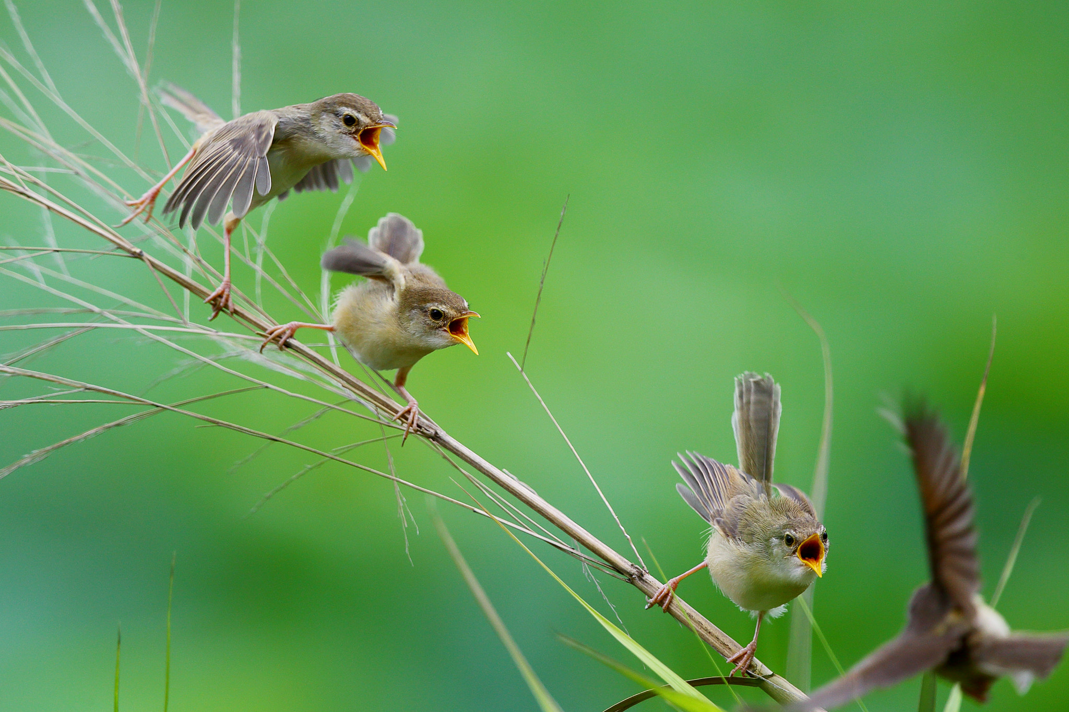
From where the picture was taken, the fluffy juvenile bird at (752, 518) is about 340 millimetres away.
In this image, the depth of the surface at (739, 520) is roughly 343 millimetres.
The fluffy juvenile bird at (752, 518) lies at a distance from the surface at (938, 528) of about 157 millimetres.
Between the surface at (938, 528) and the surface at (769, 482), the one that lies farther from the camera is the surface at (769, 482).
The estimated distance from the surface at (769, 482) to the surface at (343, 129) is 168 millimetres.
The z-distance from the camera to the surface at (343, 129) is 328 millimetres.
